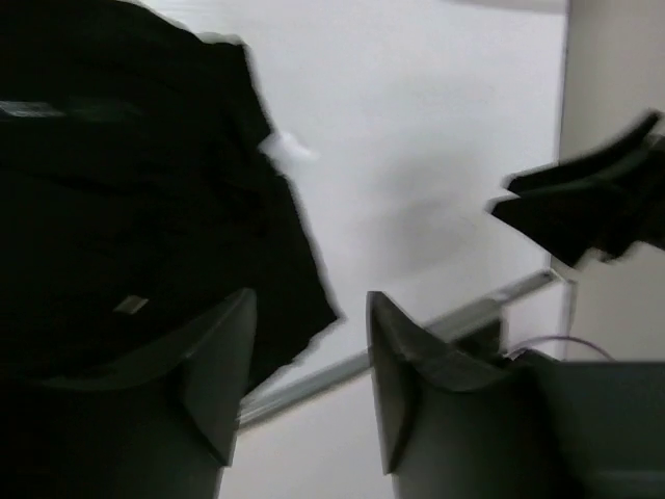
Compare the depth of the spot at pixel (195, 107) and the spot at pixel (314, 399). Which is farther? spot at pixel (314, 399)
Work out how far the spot at pixel (202, 47) is from the camera's viewpoint. [inches] Just the number. 13.4
Using depth, how far is the spot at pixel (49, 210) from the spot at pixel (314, 399) (inches)? Just the number. 13.8
How far does the spot at pixel (102, 198) lie from the point of view of this shot (inches)? Just the number. 13.0
Please tell me the depth of the spot at pixel (428, 182) as seen from the camera. [inches] Just the number. 21.0
what is distance of the spot at pixel (49, 210) to the camera
[inches] Just the number. 12.3
How far from the spot at pixel (656, 235) is the spot at pixel (195, 107) (inches)? Just the number. 14.5
